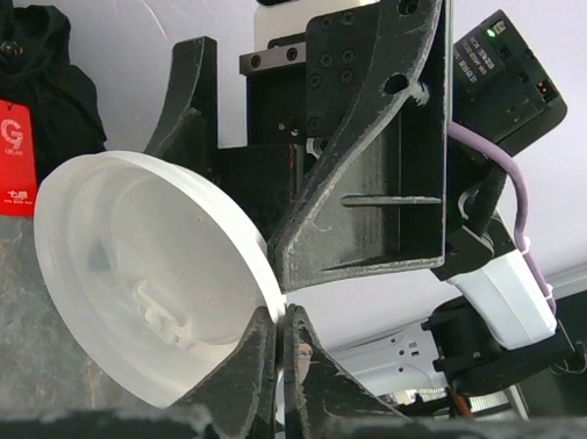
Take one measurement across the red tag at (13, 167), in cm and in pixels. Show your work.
Real size ~ 12.6 cm
Endpoints: (8, 101), (18, 216)
Size in pixels = sqrt((18 - 8)**2 + (216 - 101)**2) = 115 px
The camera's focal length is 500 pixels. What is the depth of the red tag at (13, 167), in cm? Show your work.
Depth = focal length * real size / size in pixels = 500 * 12.6 / 115 = 54.8 cm
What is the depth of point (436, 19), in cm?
17.2
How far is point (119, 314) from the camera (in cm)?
17.9
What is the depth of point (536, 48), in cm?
65.4
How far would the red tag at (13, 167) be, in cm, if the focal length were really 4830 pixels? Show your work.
Depth = focal length * real size / size in pixels = 4830 * 12.6 / 115 = 529.2 cm
